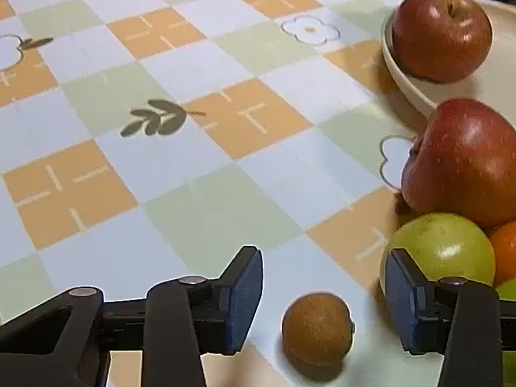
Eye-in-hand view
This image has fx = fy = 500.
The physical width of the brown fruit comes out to 3 centimetres.
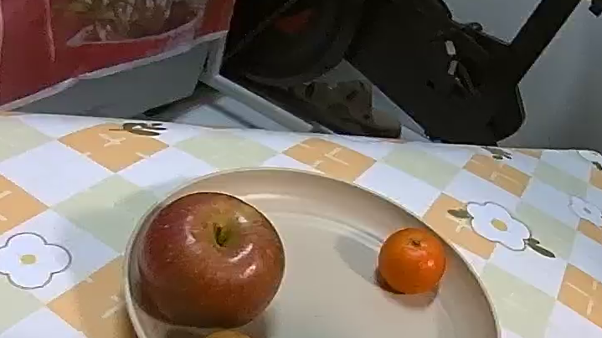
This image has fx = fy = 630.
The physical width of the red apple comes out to 7 centimetres.
